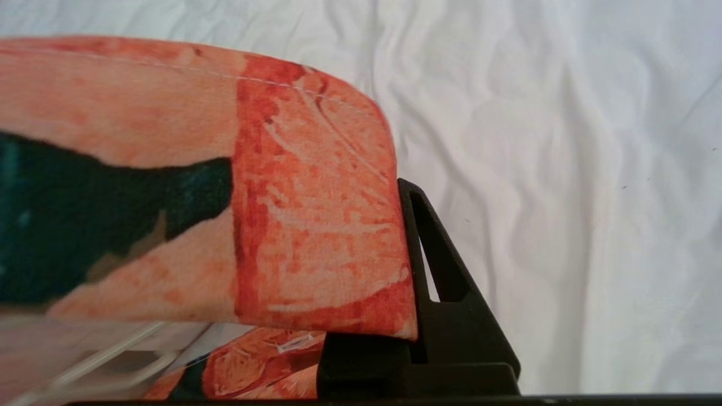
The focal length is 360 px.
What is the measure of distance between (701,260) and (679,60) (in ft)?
0.476

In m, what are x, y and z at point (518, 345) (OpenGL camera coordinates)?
(0.120, -0.109, -0.277)

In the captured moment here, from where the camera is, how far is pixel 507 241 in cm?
28.5

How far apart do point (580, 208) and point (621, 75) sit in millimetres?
108

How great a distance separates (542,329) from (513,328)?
0.83 inches

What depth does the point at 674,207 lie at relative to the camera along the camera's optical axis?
25.1 centimetres

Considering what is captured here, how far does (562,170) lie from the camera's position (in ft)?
0.884

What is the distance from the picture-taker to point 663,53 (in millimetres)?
268

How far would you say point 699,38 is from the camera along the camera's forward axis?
10.28 inches

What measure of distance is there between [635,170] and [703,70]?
88 mm

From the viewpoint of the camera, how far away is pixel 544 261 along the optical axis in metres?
0.272

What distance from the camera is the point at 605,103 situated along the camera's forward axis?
10.48 inches

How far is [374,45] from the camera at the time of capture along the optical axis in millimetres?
339

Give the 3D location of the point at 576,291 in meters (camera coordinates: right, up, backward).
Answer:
(0.156, -0.064, -0.262)

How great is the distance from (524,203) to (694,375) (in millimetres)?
162

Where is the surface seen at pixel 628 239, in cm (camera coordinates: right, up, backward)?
(18.9, -2.6, -25.6)

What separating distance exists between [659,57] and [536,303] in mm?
205

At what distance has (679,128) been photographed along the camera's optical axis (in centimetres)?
25.9
